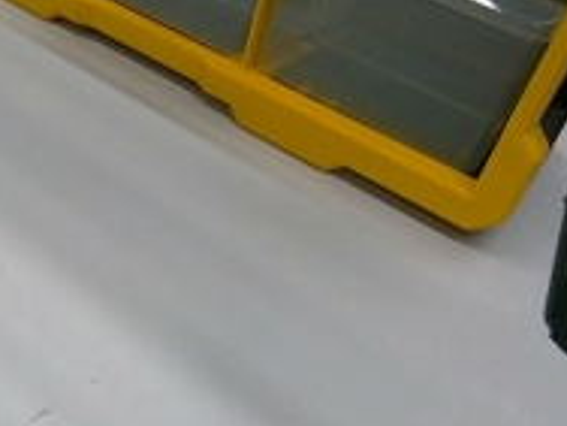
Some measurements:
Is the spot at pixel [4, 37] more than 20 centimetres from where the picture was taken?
yes
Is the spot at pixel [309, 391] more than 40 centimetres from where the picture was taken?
no
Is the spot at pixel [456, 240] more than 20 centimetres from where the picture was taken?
yes
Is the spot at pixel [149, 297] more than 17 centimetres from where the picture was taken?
yes
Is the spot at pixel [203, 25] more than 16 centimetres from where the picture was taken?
yes
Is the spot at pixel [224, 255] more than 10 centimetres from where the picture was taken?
yes
